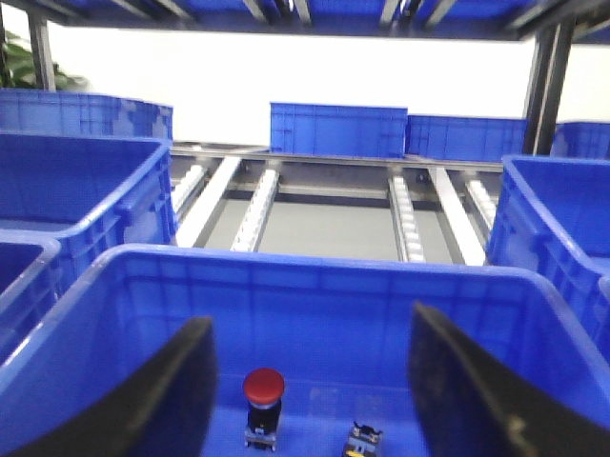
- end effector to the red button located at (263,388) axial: 251 mm
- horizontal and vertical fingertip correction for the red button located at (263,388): left: 40 mm, down: 227 mm
